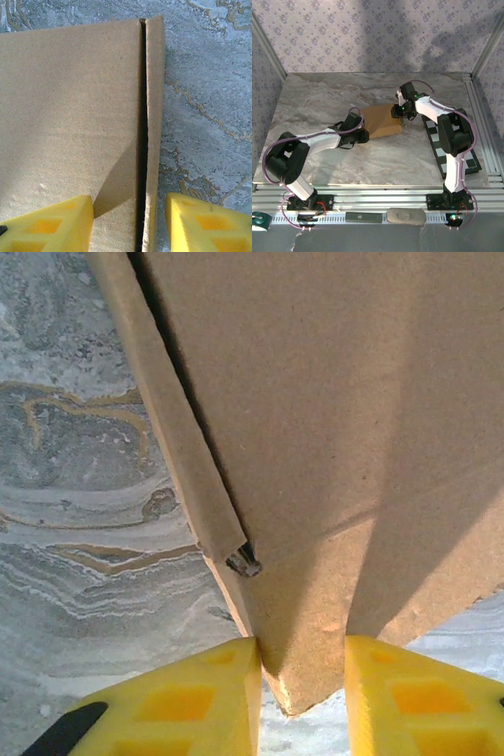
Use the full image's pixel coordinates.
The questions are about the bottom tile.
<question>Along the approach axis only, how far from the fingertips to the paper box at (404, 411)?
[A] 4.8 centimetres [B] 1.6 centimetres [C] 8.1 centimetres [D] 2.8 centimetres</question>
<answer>D</answer>
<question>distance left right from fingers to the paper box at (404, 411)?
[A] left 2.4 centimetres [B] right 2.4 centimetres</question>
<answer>B</answer>
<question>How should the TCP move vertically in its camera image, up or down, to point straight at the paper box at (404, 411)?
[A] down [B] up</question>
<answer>B</answer>
